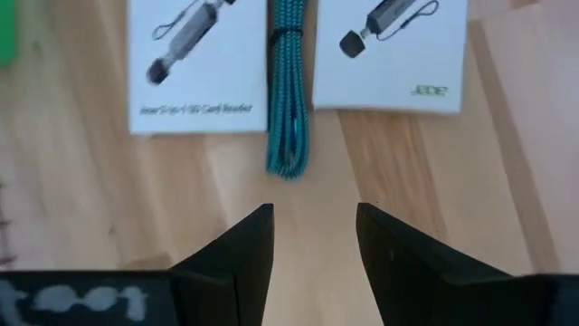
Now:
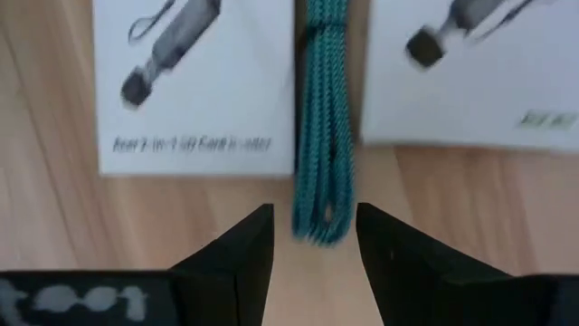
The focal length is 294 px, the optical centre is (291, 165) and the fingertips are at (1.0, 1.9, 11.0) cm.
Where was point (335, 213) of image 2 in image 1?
[295, 154]
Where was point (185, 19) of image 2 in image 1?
[193, 25]
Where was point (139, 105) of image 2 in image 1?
[160, 83]
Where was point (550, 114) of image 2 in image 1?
[431, 88]
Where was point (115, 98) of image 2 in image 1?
[142, 78]
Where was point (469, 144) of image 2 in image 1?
[383, 108]
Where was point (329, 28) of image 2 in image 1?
[289, 32]
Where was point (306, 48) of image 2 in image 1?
[274, 44]
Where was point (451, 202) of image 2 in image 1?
[377, 149]
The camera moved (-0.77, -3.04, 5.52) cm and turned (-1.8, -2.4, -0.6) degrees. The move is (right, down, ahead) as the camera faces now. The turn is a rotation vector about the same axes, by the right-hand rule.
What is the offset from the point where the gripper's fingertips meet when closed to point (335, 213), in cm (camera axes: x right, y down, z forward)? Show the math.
Same point in image 1: (295, 154)
Lens distortion: small
Corrected for the turn = (295, 154) rotated by (1.8, 2.4, 0.6) degrees = (308, 145)
Shift in y = 145 - 213 = -68 px
Pixels from centre = 145 - 165 = -20 px
Depth = (focal length * move down - pixels from centre * move ahead) / shift = (294 * (-3.04) - (-20) * 5.52) / (-68) = (-893.76 - (-110.4)) / (-68) = -783.36 / (-68) = 11.5 cm
Right of the camera = (x - centre x) * depth / focal length = (335 - 291) * 11.5 / 294 = 1.7 cm
Down from the camera = (y - centre y) * depth / focal length = (213 - 165) * 11.5 / 294 = 1.9 cm
Offset = (right, down, depth) - fingertips = (1.7, 1.9, 11.5) - (1.0, 1.9, 11.0) = (0.7, 0.0, 0.5) cm
Between the fingers? maybe
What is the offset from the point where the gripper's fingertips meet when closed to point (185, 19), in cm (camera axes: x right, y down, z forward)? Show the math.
Same point in image 1: (193, 25)
Lens distortion: small
Corrected for the turn = (193, 25) rotated by (1.8, 2.4, 0.6) degrees = (207, 14)
Shift in x = 207 - 185 = 22 px
Pixels from centre = 207 - 291 = -84 px
Depth = (focal length * move right - pixels from centre * move ahead) / shift = (294 * (-0.77) - (-84) * 5.52) / 22 = (-226.38 - (-463.68)) / 22 = 237.3 / 22 = 10.8 cm
Right of the camera = (x - centre x) * depth / focal length = (185 - 291) * 10.8 / 294 = -3.9 cm
Down from the camera = (y - centre y) * depth / focal length = (19 - 165) * 10.8 / 294 = -5.4 cm
Offset = (right, down, depth) - fingertips = (-3.9, -5.4, 10.8) - (1.0, 1.9, 11.0) = (-4.9, -7.3, -0.2) cm
Between the fingers? no
